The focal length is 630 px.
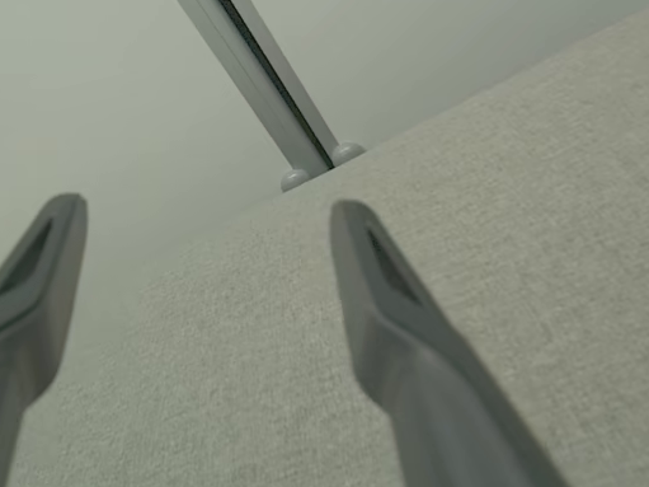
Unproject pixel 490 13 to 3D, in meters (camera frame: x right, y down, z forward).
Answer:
(0.173, -0.242, 0.667)

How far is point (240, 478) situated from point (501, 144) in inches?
8.87

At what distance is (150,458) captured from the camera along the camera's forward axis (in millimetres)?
297

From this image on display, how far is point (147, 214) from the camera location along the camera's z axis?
787 millimetres

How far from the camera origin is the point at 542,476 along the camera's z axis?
67 millimetres

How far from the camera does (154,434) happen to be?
308mm

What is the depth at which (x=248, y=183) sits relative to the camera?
0.771 metres

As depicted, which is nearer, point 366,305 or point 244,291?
point 366,305

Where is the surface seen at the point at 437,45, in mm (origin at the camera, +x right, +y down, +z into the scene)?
(121, -215, 683)

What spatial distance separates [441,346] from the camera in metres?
0.079

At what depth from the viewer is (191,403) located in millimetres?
312

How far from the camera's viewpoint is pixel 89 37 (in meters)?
0.652

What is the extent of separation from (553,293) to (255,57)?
1.679ft

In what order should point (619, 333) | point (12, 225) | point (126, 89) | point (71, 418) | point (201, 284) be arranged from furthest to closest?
point (12, 225)
point (126, 89)
point (201, 284)
point (71, 418)
point (619, 333)

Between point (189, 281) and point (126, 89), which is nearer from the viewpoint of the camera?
point (189, 281)

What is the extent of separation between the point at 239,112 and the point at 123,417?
45.7cm

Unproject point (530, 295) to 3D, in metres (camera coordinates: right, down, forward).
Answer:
(0.080, 0.020, 0.266)

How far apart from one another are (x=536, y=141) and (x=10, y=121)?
0.613m

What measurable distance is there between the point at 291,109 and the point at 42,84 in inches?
11.67

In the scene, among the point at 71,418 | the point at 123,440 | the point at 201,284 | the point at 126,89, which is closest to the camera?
the point at 123,440

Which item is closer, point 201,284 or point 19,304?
point 19,304

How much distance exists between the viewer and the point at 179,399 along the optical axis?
0.321 m

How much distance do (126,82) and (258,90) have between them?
0.506 ft
